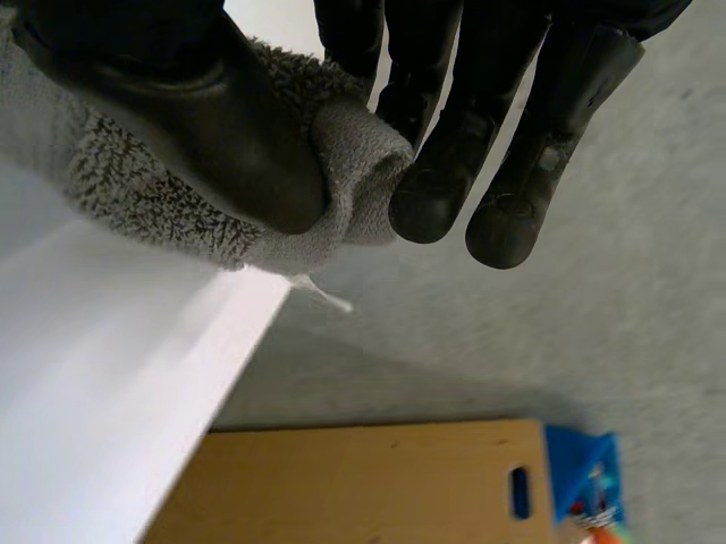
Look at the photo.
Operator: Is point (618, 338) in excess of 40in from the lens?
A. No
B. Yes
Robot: A
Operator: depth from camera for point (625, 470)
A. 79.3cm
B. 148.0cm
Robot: A
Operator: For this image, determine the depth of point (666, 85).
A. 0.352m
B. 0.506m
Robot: B
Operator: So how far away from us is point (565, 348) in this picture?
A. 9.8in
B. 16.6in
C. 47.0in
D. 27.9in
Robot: D
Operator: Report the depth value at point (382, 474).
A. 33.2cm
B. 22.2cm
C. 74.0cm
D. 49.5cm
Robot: C
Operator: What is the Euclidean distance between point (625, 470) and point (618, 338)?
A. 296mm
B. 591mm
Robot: A
